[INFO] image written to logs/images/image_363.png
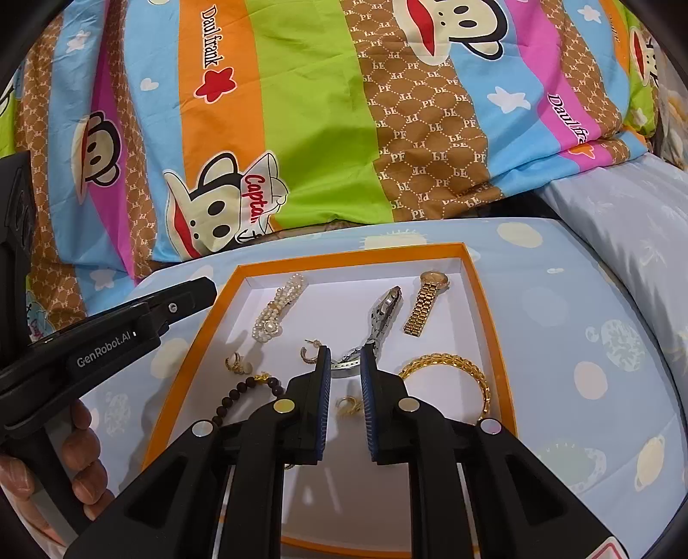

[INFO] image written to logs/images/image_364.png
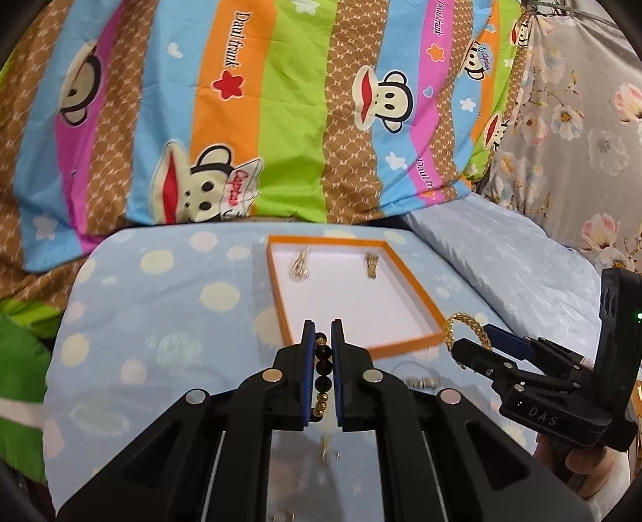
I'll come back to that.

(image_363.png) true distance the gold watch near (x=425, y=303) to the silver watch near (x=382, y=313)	3.4 centimetres
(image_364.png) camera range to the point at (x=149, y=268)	28.5 centimetres
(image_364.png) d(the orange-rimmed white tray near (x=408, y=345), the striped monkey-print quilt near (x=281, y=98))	50.2 centimetres
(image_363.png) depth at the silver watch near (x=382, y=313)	19.1 centimetres
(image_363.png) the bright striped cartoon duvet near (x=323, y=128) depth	29.5 centimetres
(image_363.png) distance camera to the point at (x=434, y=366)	15.8 centimetres
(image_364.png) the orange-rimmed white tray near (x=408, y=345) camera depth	26.9 centimetres
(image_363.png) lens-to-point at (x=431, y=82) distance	27.1 centimetres
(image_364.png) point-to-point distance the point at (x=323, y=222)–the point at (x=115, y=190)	42.0 centimetres
